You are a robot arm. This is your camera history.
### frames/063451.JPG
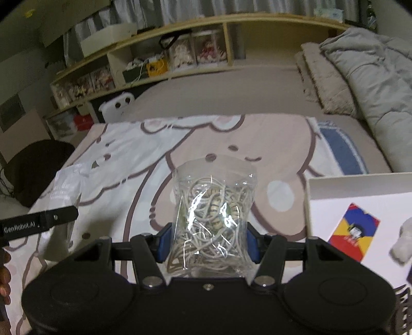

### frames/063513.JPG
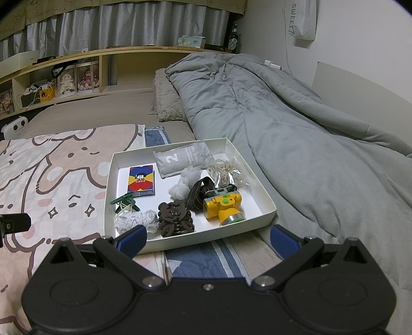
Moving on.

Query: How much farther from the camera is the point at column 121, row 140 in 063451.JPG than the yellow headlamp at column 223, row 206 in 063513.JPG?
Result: 158 mm
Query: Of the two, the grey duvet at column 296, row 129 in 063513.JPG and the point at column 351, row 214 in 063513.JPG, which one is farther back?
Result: The grey duvet at column 296, row 129 in 063513.JPG
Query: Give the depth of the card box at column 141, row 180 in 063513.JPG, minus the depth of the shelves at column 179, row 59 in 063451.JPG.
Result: -516 mm
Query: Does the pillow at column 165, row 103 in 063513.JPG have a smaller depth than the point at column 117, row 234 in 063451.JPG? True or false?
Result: False
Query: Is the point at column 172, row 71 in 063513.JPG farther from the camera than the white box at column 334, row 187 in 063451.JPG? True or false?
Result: True
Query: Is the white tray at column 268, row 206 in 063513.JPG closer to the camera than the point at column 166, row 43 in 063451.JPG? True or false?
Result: True
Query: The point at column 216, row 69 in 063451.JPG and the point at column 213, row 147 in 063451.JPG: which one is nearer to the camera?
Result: The point at column 213, row 147 in 063451.JPG
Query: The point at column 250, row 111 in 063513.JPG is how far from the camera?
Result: Roughly 610 mm
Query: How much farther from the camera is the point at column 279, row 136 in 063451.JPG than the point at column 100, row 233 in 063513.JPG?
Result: 88 mm
